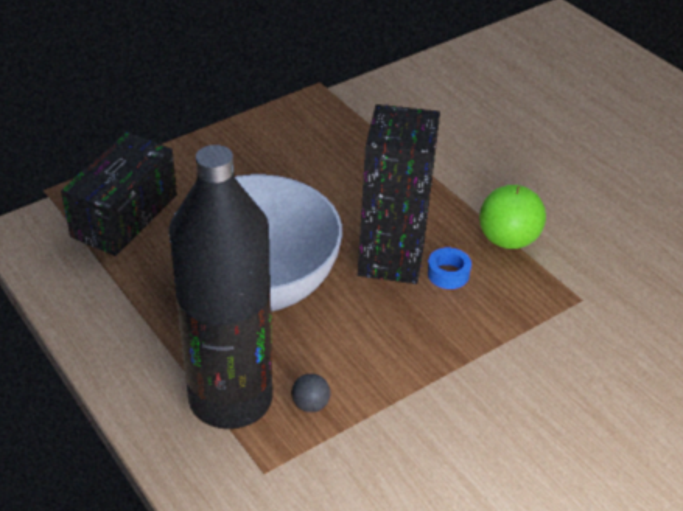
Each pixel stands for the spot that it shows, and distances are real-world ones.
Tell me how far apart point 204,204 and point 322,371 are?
299 millimetres

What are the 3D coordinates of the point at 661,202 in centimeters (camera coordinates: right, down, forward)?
(39.1, -6.4, 131.7)

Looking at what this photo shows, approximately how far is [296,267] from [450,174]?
0.27 metres

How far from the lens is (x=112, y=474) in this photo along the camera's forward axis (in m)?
1.70

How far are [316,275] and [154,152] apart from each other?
282 millimetres

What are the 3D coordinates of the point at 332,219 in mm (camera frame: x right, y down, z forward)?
(-11, -40, 1172)

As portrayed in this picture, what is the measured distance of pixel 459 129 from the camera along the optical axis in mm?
1416

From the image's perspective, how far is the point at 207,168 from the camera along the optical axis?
2.782 ft

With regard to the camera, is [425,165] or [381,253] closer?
[425,165]

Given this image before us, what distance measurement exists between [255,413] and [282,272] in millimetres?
214

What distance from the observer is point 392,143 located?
1.08 meters

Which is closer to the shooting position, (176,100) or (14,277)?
(14,277)

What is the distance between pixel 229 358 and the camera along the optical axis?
0.96 metres

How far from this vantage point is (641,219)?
1.29 metres

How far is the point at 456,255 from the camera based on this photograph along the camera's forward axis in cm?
121.0

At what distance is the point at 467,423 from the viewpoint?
1057 millimetres

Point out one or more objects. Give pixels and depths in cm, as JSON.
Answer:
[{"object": "ball", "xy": [310, 393], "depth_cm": 103.2}, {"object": "box", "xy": [397, 191], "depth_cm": 111.0}, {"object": "bottle", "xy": [223, 295], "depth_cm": 90.8}]
